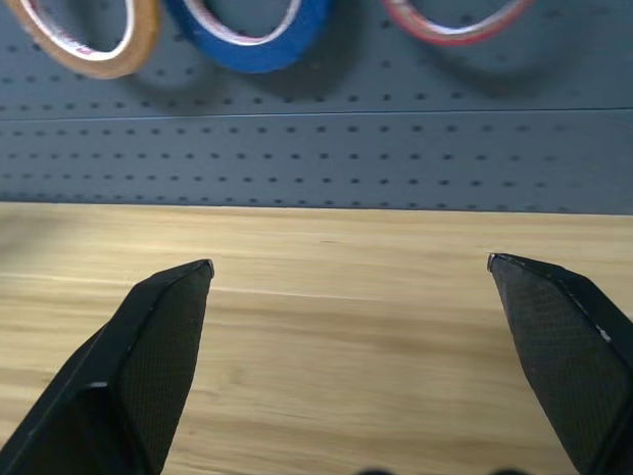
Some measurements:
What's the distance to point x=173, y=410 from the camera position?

Close to 7.7cm.

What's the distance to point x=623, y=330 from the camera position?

Close to 6.6cm.

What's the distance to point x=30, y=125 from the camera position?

Close to 35.9cm.

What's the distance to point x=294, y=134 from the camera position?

Close to 31.6cm.

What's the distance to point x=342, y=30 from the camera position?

Close to 25.2cm.

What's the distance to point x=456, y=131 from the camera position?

Close to 28.9cm.

